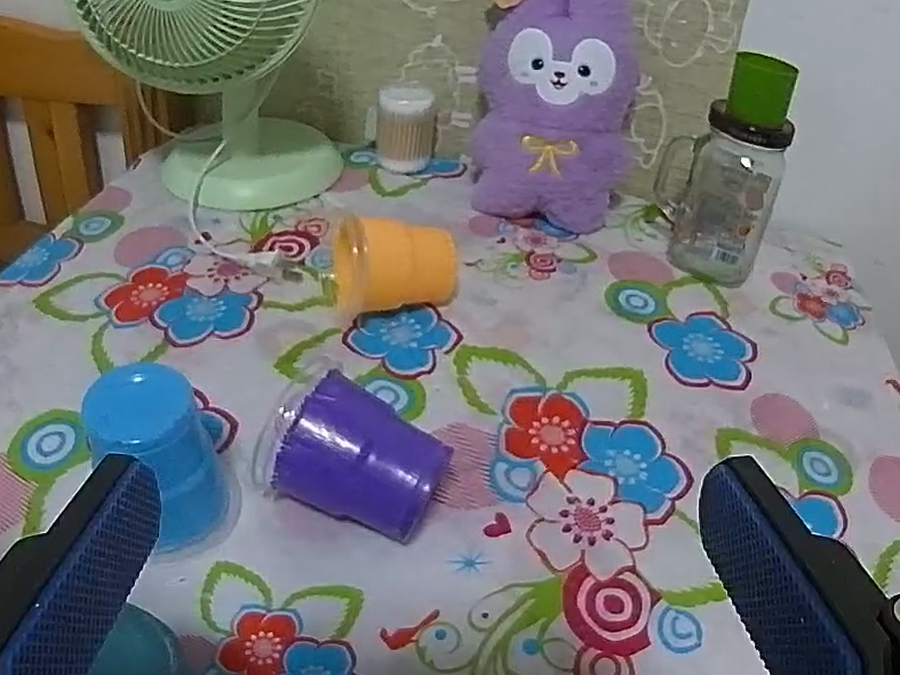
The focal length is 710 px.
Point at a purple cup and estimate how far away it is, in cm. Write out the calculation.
Location: (360, 470)
Edges: (277, 417), (435, 498)
Span in the image = sqrt((435 - 277)^2 + (498 - 417)^2) = 178 px
Real span: about 8.2 cm
Depth = focal length * real span / span in the image = 710 * 8.2 / 178 = 32.7 cm
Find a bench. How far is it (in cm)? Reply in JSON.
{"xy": [755, 356], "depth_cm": 48.5}
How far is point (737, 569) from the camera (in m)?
0.10
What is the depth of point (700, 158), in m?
0.54
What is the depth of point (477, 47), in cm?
66.0
